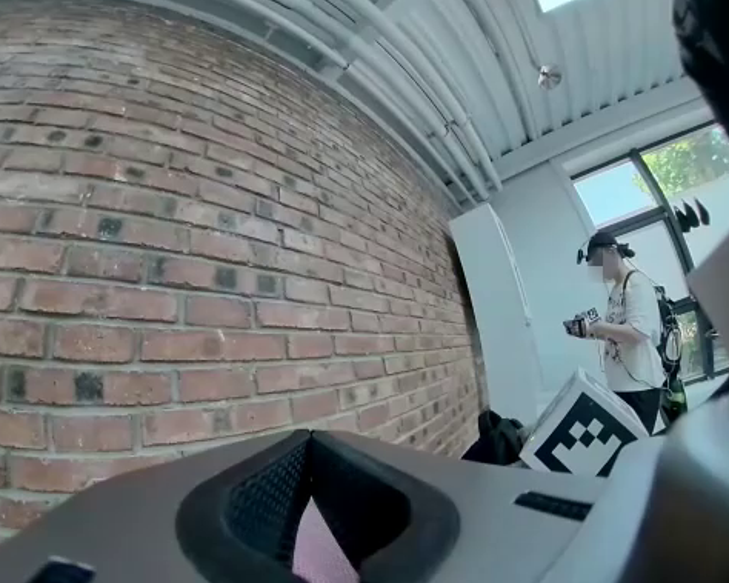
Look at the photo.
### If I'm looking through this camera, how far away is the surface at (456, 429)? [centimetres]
Its depth is about 87.4 cm.

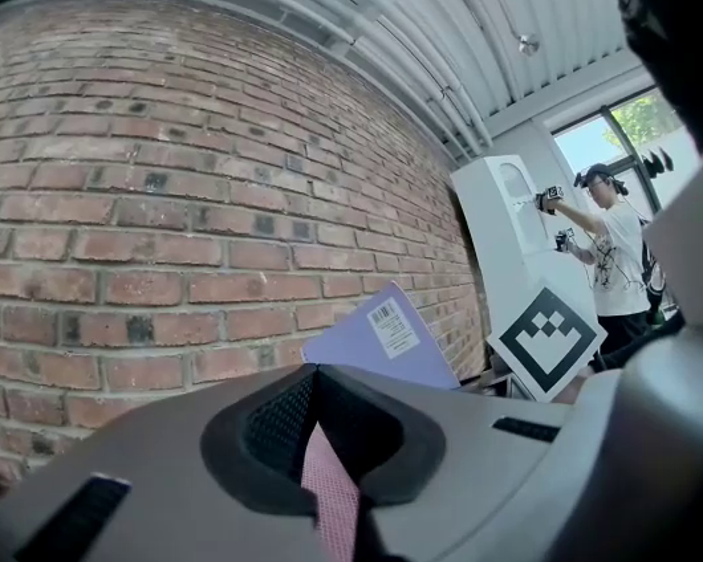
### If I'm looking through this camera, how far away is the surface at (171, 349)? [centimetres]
Its depth is about 20.6 cm.

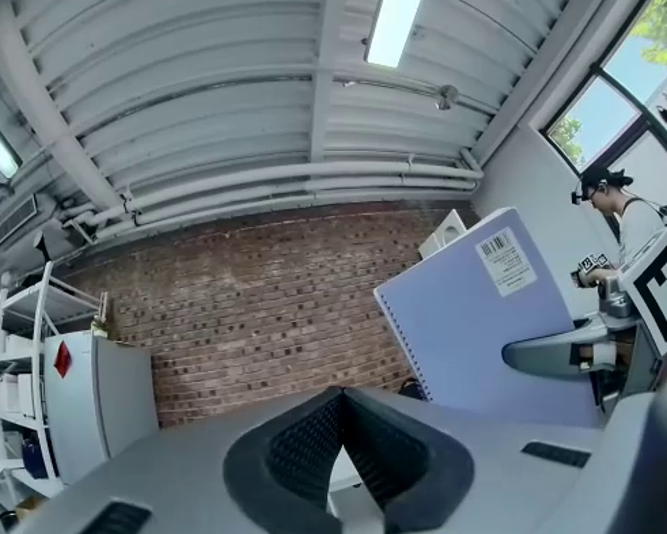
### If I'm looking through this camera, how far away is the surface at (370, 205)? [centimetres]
Its depth is about 197.2 cm.

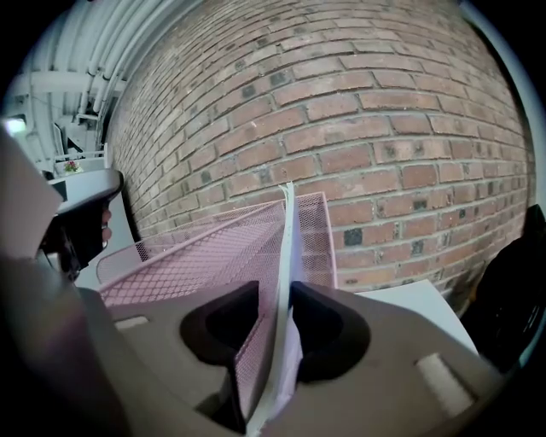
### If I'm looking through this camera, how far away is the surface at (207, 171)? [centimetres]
Its depth is about 34.9 cm.

